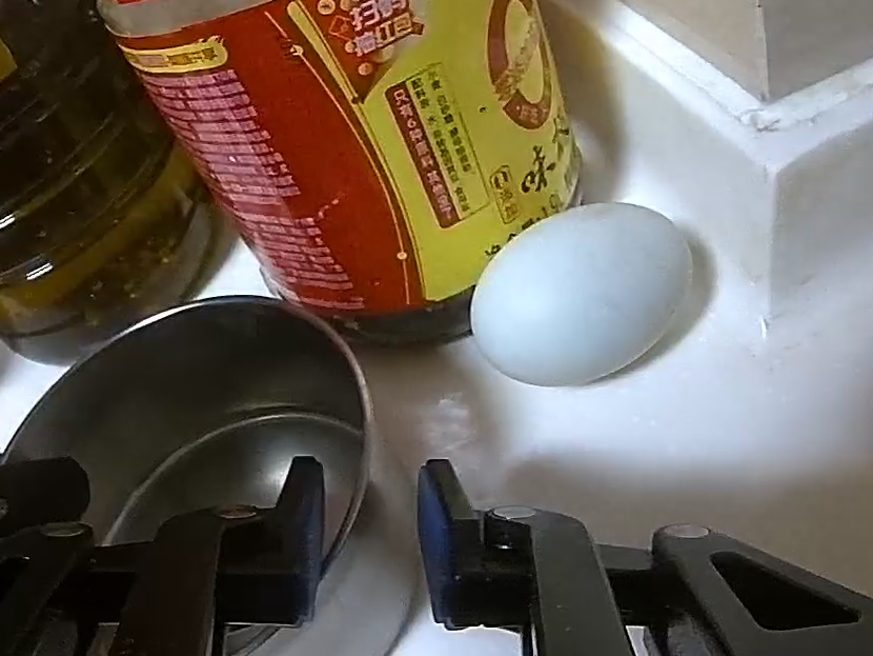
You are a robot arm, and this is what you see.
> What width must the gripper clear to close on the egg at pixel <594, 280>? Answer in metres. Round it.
0.04 m
